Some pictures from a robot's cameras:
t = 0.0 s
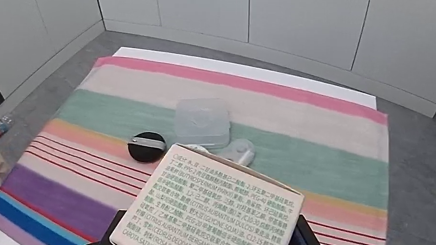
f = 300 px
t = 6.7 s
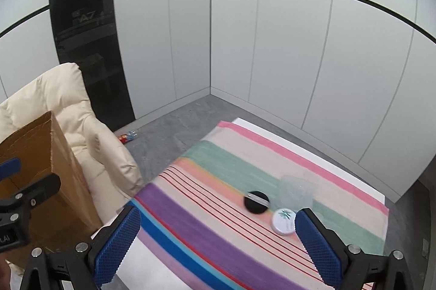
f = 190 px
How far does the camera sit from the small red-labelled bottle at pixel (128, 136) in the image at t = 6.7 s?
118.2 cm
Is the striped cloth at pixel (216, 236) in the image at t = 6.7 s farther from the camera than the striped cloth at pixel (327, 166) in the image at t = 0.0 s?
no
